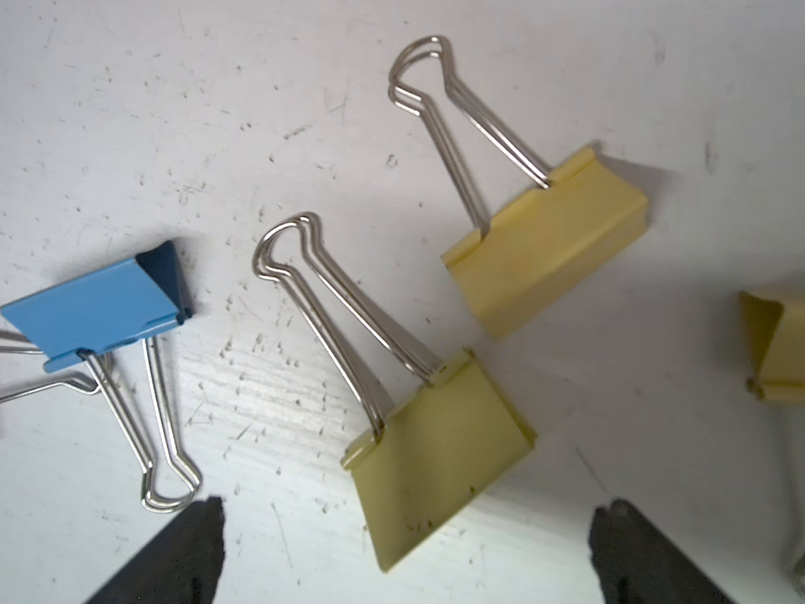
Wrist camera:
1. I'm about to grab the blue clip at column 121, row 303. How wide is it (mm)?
26 millimetres
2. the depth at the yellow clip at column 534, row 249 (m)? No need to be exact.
0.12 metres
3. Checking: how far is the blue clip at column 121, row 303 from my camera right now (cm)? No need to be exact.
14 centimetres
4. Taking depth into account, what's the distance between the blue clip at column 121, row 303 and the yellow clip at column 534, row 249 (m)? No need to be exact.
0.13 metres
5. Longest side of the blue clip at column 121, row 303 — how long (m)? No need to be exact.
0.05 metres
